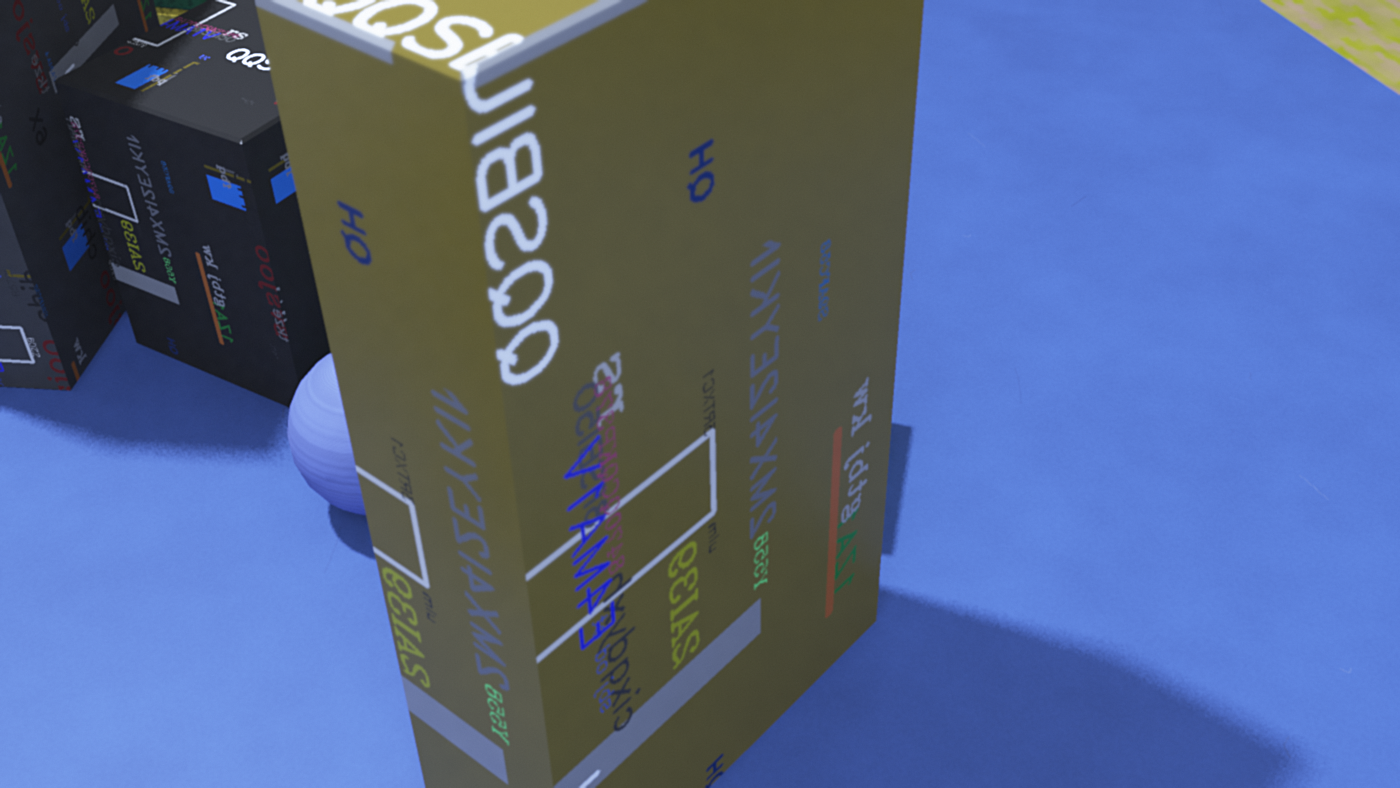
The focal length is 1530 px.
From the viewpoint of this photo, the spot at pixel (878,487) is 11.7 inches away.
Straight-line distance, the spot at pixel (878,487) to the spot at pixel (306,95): 5.8 inches.
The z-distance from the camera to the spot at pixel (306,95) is 7.4 inches.
